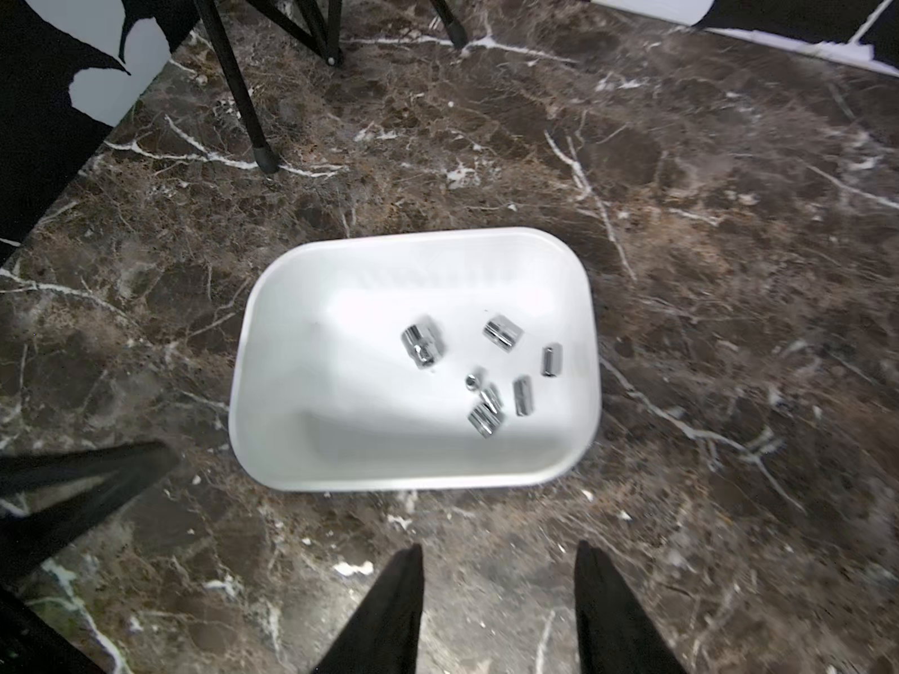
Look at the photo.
how far ahead of the gripper tips is the smallest socket seen at 553,352 along its axis
=> 0.21 metres
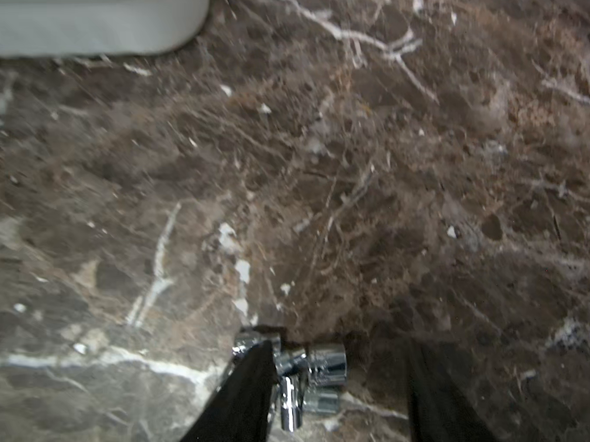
how far ahead of the gripper tips is the white storage box seen at 1,1 along its axis
=> 0.09 metres
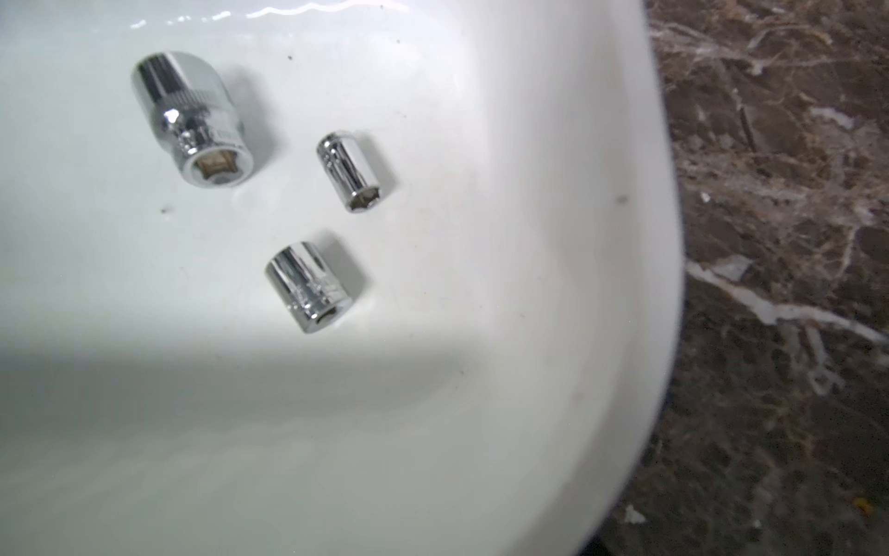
how far ahead of the gripper tips is the small socket seen at 350,172 along its axis
=> 0.04 metres
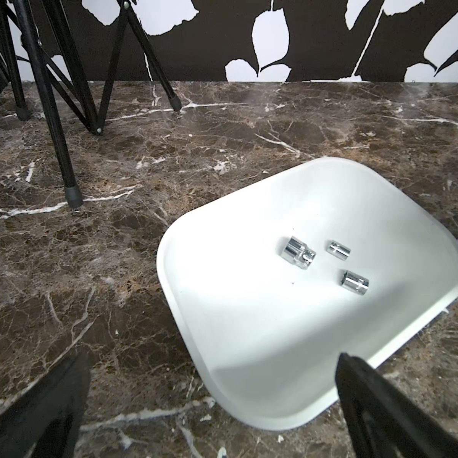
how far ahead of the gripper tips is the tripod seen at 91,115 along its axis
=> 0.33 metres
